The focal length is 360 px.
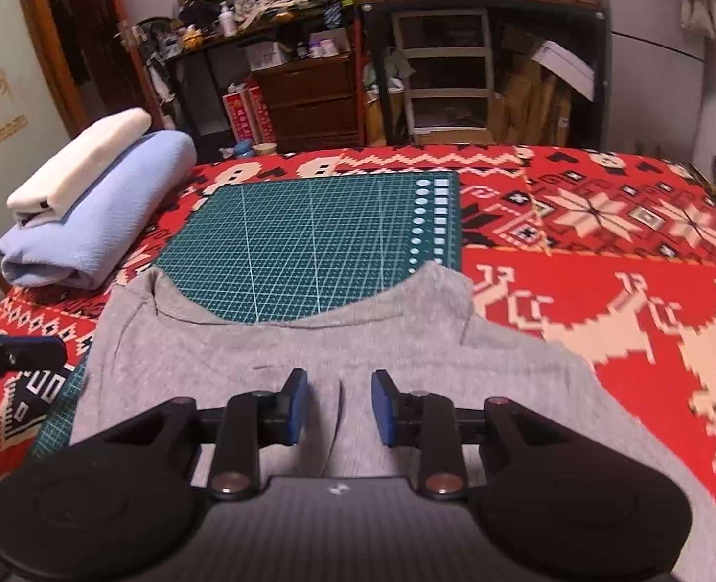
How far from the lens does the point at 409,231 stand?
1.003ft

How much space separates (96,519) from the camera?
3.7 centimetres

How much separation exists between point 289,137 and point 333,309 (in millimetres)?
1715

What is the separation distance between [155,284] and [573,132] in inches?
68.97

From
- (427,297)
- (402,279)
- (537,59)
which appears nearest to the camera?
(427,297)

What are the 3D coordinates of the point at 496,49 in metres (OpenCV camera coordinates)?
(0.676, -1.138, 1.356)

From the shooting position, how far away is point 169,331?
0.236 meters

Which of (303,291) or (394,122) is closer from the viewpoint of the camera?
(303,291)

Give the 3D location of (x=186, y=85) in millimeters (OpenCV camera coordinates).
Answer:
(-1133, -1389, 1961)

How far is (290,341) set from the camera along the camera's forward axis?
0.722 feet

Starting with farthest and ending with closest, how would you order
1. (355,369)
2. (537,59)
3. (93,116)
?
1. (93,116)
2. (537,59)
3. (355,369)

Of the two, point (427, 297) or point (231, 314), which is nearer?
point (427, 297)

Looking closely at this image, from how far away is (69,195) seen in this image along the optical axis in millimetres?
316

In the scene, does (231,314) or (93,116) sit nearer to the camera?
(231,314)

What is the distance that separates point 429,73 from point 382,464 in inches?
72.01

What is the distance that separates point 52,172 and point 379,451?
49.5 cm

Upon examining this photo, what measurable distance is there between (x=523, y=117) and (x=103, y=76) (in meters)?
2.745

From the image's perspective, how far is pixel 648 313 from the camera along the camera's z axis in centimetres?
19.9

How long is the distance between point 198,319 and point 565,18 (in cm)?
170.2

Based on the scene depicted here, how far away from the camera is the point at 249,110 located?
175.8 centimetres

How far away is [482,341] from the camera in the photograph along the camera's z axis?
0.201 metres

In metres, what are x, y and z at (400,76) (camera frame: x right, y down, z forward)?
(0.211, -1.008, 1.495)

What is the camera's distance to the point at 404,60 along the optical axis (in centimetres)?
146.0
